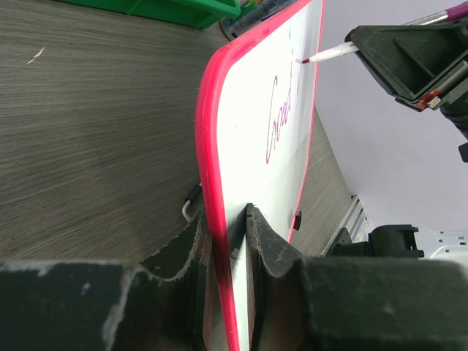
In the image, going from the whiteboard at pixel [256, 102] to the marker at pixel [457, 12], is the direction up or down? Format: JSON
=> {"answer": "up"}
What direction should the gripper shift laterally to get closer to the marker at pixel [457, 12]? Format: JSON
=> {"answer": "right"}
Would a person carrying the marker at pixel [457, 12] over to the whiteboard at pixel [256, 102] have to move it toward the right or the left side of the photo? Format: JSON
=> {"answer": "left"}
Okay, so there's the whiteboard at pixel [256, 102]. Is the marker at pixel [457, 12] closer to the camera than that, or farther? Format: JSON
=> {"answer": "farther"}
